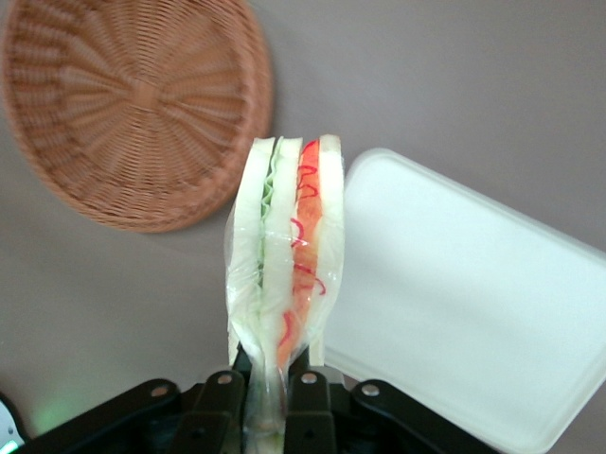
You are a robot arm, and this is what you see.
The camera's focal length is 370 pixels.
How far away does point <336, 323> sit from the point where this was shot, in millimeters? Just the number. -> 457
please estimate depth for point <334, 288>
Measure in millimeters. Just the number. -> 148
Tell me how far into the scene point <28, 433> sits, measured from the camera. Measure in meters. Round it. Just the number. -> 0.55
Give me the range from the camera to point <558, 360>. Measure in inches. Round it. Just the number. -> 17
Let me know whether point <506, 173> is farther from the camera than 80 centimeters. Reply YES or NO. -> NO.
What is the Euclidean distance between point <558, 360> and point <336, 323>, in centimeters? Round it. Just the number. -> 27
